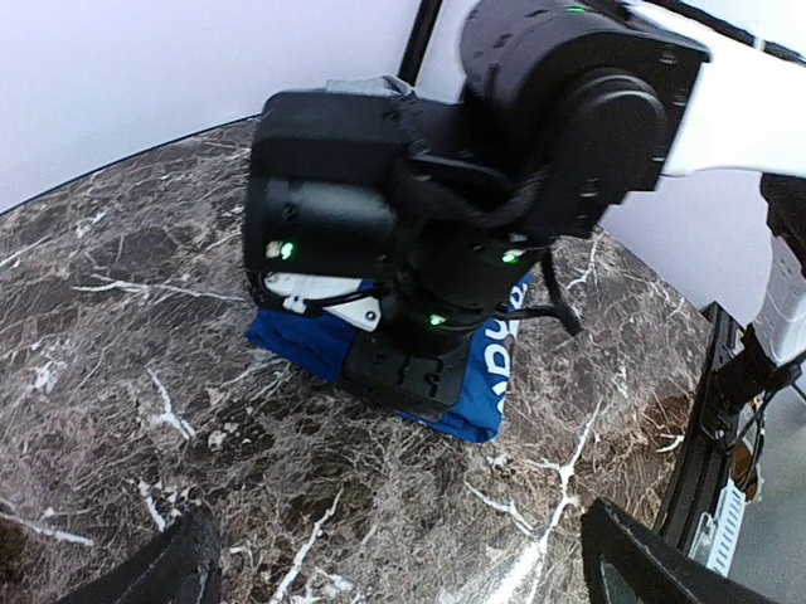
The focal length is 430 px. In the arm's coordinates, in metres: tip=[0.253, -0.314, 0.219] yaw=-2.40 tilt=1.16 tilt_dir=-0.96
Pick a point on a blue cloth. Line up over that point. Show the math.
Blue cloth: pixel (315, 345)
Spot straight below the gripper: (315, 585)
Gap right in the picture ≈ -0.016 m
Gap up in the picture ≈ 0.176 m
Picture right, in the arm's axes = (cos(yaw), sin(yaw)) = (cos(-2.40), sin(-2.40)) = (-0.737, -0.675)
Picture up, in the arm's axes = (-sin(yaw), cos(yaw)) = (0.675, -0.737)
Move = gap right * picture right + gap up * picture up = -0.016 * (-0.737, -0.675) + 0.176 * (0.675, -0.737) = (0.131, -0.119) m
New position = tip + move = (0.253, -0.314) + (0.131, -0.119) = (0.384, -0.433) m
Distance to move = sqrt(0.131^2 + (-0.119)^2) = 0.177 m
Lined up to begin with (within 0.02 m)? 0.177 >= 0.02, so no
